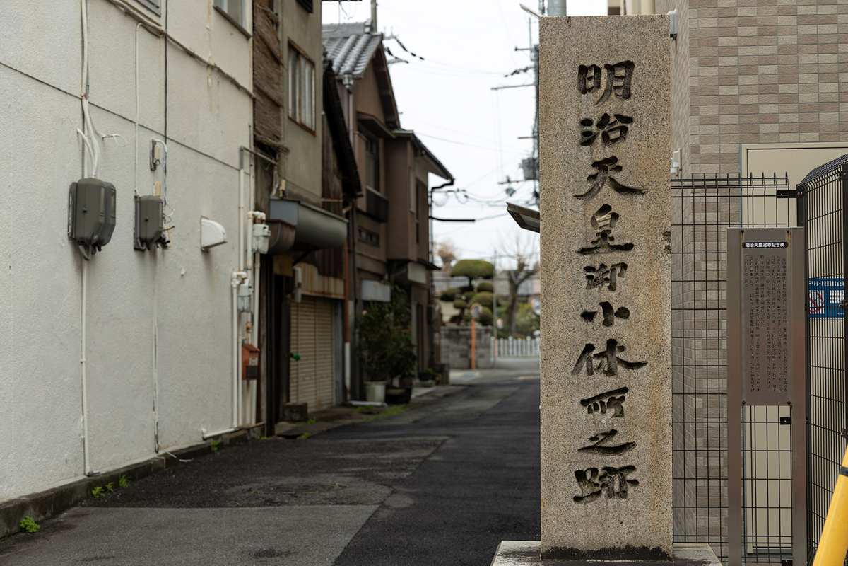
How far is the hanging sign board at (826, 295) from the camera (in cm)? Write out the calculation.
Edges: (826, 277), (826, 318)
True size: about 27.4 cm
Size in pixels = 318 - 277 = 41 px
Focal length: about 880 px
Depth = focal length * true size / size in pixels = 880 * 27.4 / 41 = 588.1 cm
